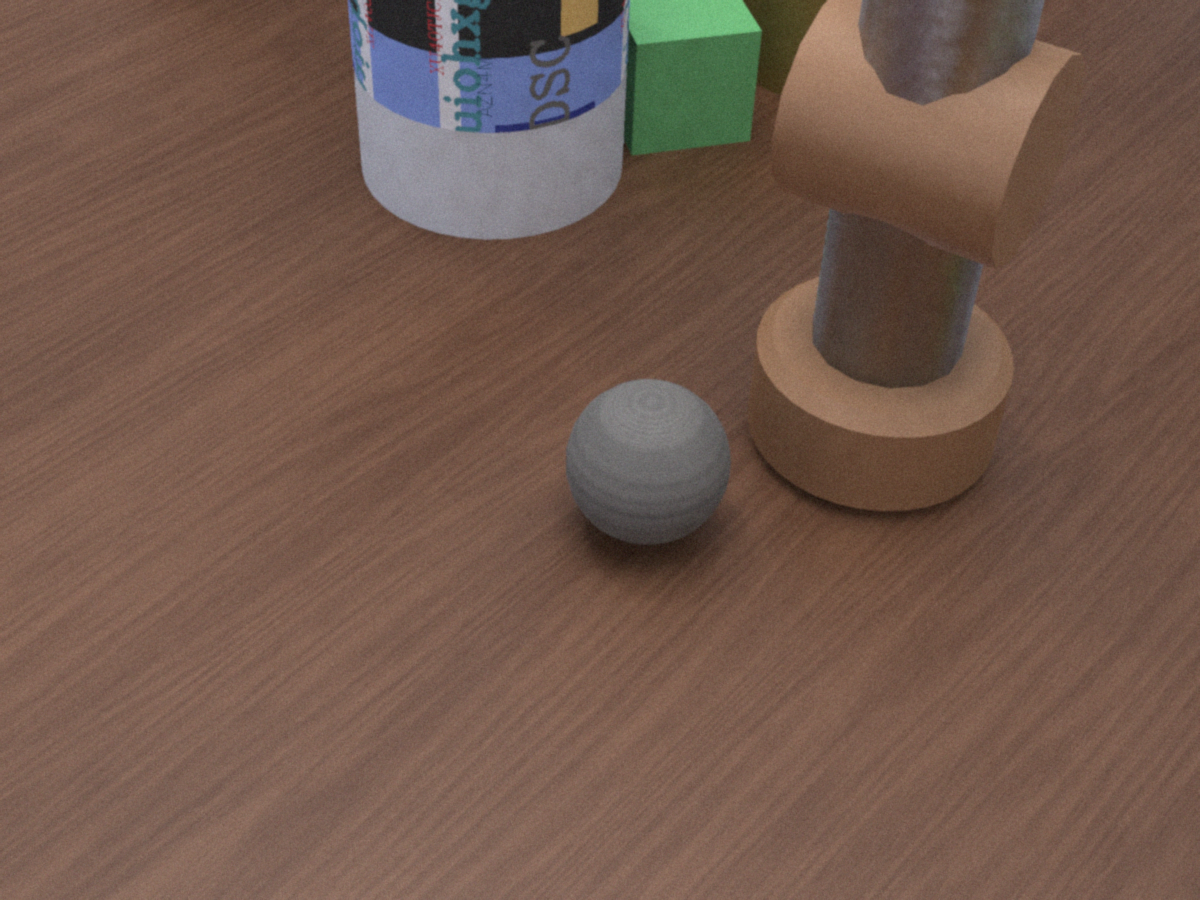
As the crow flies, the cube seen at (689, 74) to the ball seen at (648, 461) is 19 cm.
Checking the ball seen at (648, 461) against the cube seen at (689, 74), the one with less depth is the ball.
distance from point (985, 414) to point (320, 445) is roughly 18 cm
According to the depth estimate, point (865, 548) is 44 cm from the camera.
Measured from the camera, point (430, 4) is 48 cm away.
